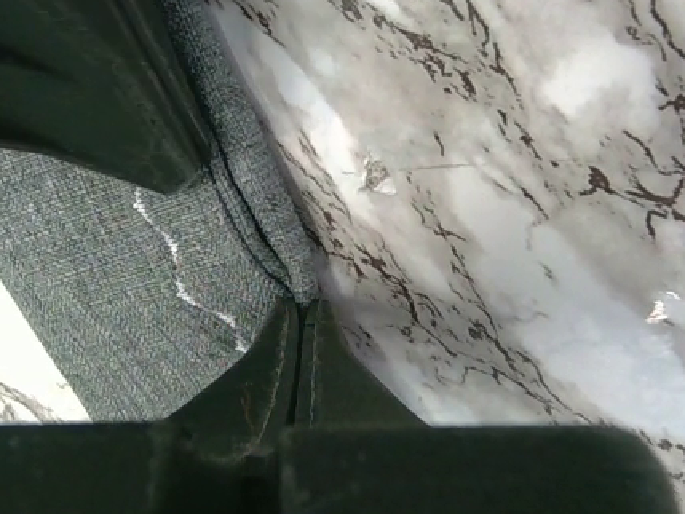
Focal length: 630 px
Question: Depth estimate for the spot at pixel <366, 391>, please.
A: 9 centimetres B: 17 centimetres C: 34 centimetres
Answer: A

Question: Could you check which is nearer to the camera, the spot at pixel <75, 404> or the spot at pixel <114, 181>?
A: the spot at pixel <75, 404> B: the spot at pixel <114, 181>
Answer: B

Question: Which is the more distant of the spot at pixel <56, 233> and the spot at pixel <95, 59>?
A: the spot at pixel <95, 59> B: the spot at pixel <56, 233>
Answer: B

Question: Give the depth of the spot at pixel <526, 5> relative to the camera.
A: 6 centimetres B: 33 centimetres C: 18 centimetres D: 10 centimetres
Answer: D

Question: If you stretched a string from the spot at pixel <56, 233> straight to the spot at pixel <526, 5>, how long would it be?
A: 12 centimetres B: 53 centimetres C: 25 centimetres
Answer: A

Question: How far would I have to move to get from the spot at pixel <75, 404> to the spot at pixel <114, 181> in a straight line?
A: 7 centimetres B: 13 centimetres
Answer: B

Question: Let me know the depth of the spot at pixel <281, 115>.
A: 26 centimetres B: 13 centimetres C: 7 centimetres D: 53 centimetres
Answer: B

